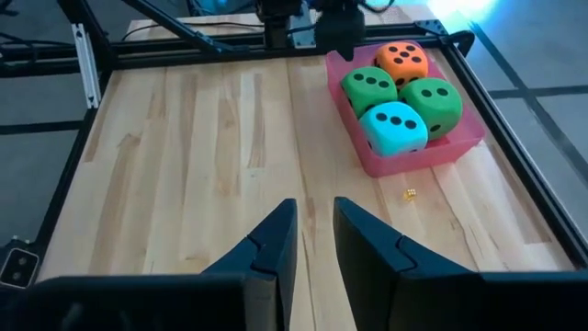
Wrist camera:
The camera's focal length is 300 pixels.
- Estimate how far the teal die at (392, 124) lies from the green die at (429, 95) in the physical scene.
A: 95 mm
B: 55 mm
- A
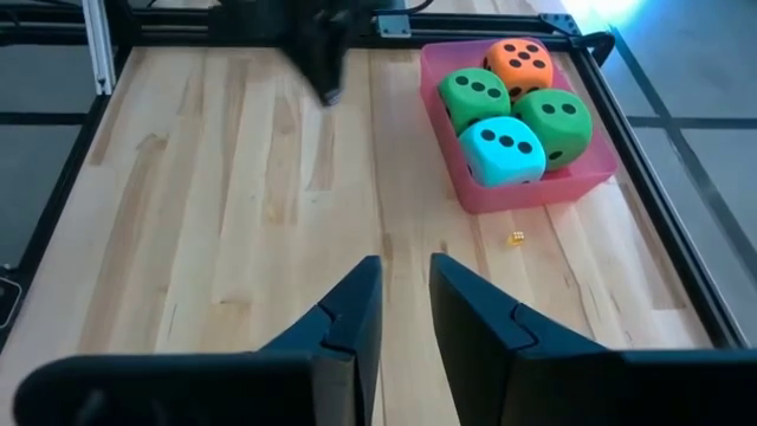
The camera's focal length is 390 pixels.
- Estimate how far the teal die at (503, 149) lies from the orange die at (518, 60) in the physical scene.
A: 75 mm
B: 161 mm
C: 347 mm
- B
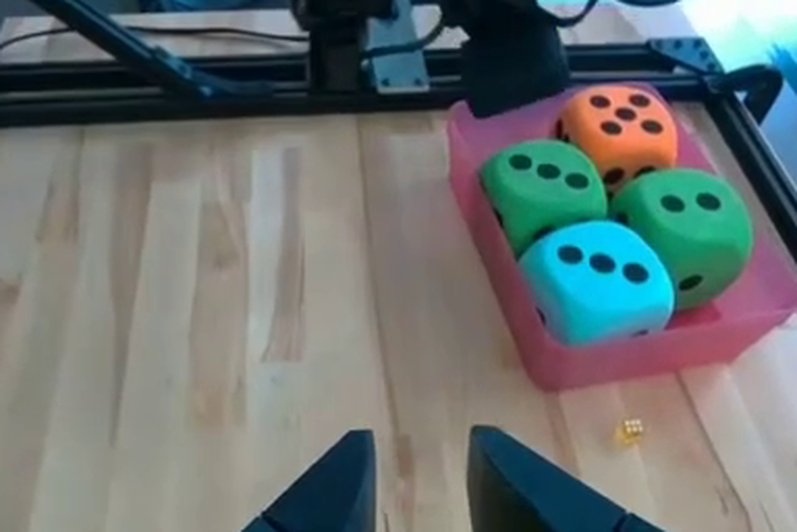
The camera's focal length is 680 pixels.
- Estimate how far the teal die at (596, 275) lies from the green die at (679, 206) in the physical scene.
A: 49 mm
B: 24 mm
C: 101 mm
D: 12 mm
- C
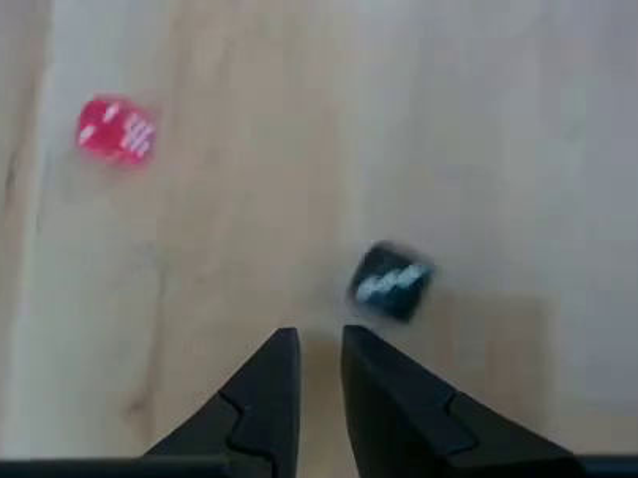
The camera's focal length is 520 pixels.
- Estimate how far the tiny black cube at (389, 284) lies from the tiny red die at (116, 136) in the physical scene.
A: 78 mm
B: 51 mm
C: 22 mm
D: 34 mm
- A
